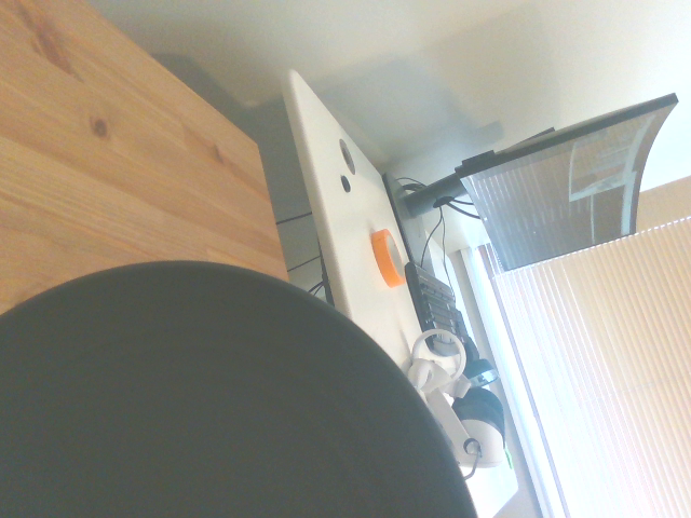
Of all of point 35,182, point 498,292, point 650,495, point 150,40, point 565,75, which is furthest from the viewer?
point 498,292

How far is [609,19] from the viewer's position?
1.317 m

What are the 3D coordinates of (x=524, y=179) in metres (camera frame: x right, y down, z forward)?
(0.374, -0.184, 1.342)

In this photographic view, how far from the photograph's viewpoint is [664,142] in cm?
208.1

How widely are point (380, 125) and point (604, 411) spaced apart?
1.481 meters

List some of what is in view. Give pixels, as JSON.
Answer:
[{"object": "plate", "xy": [206, 400]}]

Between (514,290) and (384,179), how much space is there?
1.249m

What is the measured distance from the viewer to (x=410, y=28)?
117.4 cm

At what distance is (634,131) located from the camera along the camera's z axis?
1209mm

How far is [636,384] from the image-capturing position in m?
2.347

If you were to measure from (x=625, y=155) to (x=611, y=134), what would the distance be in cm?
21.7

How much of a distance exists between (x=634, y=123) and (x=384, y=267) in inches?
19.92

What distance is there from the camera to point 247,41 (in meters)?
1.093

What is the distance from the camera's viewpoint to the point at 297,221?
1.865m

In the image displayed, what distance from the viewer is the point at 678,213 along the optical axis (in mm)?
2423

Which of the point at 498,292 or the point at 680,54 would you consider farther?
the point at 498,292

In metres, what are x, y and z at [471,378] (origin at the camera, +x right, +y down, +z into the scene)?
(0.330, 0.277, 1.663)

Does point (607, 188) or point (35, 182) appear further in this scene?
point (607, 188)
